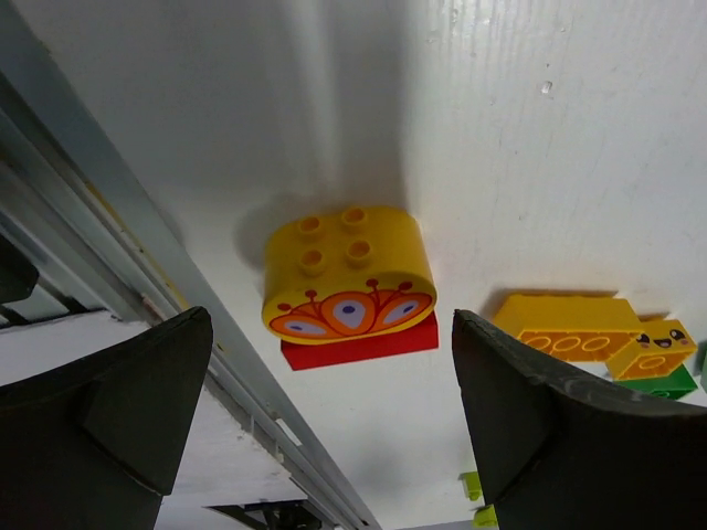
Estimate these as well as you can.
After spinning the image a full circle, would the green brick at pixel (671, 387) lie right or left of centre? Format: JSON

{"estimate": "right"}

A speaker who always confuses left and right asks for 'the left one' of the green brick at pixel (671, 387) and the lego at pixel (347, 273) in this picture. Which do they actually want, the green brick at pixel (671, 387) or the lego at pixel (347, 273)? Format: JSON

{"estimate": "the green brick"}

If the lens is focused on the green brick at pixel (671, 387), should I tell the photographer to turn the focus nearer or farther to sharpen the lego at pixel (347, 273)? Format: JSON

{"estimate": "nearer"}

